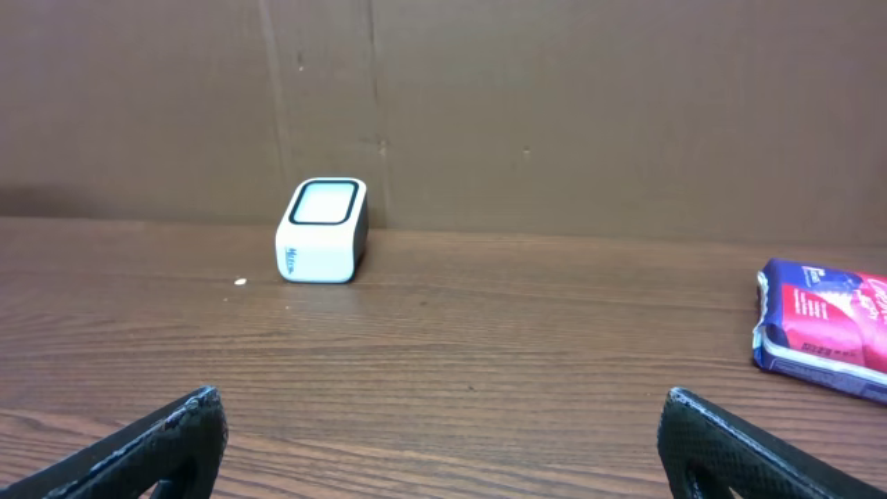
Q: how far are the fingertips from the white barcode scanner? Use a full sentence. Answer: The Euclidean distance from the gripper fingertips to the white barcode scanner is 443 mm.
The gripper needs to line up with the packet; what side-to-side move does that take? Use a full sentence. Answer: I need to move sideways to line up with the packet, and the move is 287 mm to the right.
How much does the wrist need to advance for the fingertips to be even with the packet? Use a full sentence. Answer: The remaining forward travel before the fingers are even with the packet is 210 mm.
